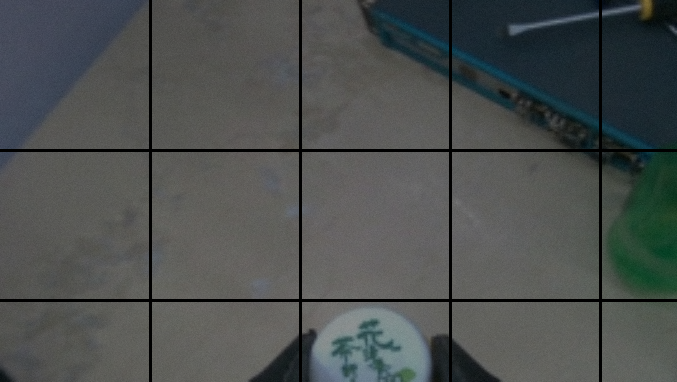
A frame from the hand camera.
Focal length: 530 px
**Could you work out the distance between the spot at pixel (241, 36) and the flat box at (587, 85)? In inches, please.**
Going straight from the spot at pixel (241, 36) to the flat box at (587, 85) covers 13 inches.

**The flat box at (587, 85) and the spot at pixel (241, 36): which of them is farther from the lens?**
Of the flat box at (587, 85) and the spot at pixel (241, 36), the more remote from the camera is the spot at pixel (241, 36).

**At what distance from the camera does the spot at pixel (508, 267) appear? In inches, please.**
The spot at pixel (508, 267) appears at a camera distance of 14 inches.

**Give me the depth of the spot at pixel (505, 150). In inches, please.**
The spot at pixel (505, 150) sits 16 inches from the camera.

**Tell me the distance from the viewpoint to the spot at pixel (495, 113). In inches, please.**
From where the picture was taken, the spot at pixel (495, 113) is about 17 inches away.

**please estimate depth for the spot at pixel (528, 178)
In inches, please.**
The depth of the spot at pixel (528, 178) is 15 inches.

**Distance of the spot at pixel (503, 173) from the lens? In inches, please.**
The estimated depth of the spot at pixel (503, 173) from the camera is 16 inches.

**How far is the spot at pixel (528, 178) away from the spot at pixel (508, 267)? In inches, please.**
The distance separating the spot at pixel (528, 178) and the spot at pixel (508, 267) is roughly 3 inches.

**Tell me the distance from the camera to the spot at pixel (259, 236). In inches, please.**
The z-distance from the camera to the spot at pixel (259, 236) is 17 inches.

